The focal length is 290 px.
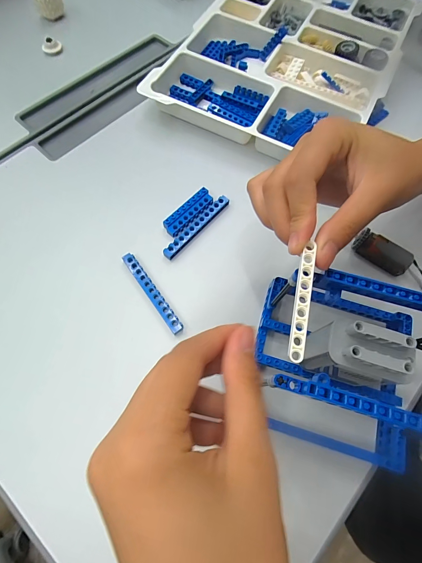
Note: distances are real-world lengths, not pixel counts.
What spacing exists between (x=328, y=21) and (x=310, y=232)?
435mm

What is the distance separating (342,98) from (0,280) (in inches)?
18.01

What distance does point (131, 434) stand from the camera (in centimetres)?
10.0

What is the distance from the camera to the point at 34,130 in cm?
36.1

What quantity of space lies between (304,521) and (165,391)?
0.672 ft

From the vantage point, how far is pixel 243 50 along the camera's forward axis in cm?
41.2

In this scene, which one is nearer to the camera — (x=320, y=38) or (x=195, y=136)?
(x=195, y=136)

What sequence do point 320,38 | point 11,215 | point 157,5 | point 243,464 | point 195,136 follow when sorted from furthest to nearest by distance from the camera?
1. point 157,5
2. point 320,38
3. point 195,136
4. point 11,215
5. point 243,464

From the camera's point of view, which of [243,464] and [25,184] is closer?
[243,464]

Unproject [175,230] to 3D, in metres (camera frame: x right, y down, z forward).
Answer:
(-0.038, -0.054, 0.311)

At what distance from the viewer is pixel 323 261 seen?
0.558 ft

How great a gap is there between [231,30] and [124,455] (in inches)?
20.89

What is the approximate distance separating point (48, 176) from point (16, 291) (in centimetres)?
14.0

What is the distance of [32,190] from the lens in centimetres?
33.8

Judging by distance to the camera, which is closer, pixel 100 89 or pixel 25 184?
pixel 25 184

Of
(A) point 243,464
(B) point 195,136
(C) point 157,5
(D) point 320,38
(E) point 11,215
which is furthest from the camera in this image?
(C) point 157,5

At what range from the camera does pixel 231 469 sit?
0.11 metres

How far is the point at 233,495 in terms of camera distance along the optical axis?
101 mm

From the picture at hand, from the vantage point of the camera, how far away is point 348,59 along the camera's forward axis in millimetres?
383

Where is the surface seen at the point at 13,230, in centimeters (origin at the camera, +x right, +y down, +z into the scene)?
(-22.3, -5.8, 32.7)

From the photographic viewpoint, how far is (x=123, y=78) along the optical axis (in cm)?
39.6

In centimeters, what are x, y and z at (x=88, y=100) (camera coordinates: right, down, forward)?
(-16.4, -24.2, 38.7)
